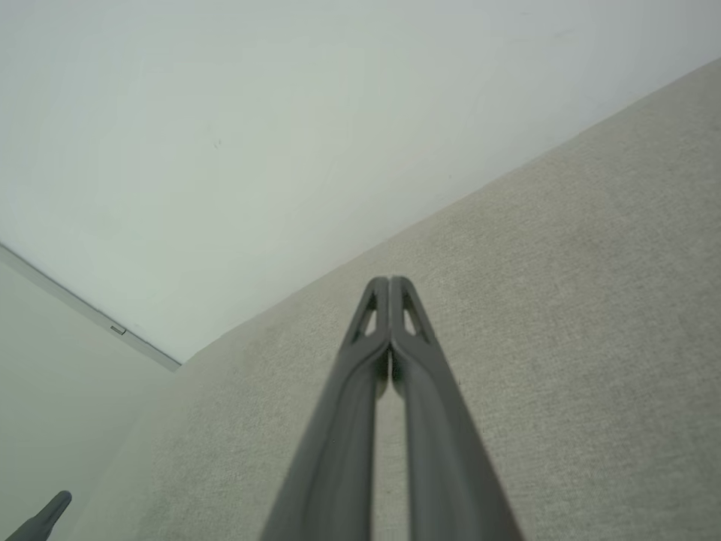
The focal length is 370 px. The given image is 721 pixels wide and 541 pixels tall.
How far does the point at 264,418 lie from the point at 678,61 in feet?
2.382

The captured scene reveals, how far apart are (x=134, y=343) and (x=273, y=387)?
0.871 meters

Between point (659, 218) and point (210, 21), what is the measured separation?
0.644m

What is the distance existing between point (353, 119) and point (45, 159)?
654 mm

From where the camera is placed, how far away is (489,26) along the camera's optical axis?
499 millimetres

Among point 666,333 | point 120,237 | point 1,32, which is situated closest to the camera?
point 666,333

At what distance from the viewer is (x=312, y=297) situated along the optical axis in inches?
21.35

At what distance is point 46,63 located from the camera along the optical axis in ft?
2.112

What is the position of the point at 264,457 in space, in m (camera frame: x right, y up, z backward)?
(-0.087, -0.169, -0.338)

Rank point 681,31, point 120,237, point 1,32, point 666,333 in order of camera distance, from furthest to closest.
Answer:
point 120,237
point 1,32
point 681,31
point 666,333

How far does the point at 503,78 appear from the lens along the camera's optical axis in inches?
21.05

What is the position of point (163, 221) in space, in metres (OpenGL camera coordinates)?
(-0.423, 0.107, -0.808)

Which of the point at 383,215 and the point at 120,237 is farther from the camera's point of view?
the point at 120,237

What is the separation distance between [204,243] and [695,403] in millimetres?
842

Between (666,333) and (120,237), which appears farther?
(120,237)

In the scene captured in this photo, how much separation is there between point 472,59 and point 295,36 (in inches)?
10.61

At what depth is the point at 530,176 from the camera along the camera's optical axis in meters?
0.395

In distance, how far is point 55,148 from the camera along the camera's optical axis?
0.744 metres

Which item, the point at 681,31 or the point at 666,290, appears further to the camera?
the point at 681,31

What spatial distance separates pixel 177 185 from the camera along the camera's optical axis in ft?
2.450

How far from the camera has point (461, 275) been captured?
1.097 feet

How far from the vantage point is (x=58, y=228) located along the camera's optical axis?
87.7cm

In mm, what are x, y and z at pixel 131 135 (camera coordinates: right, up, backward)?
(-429, 253, -699)
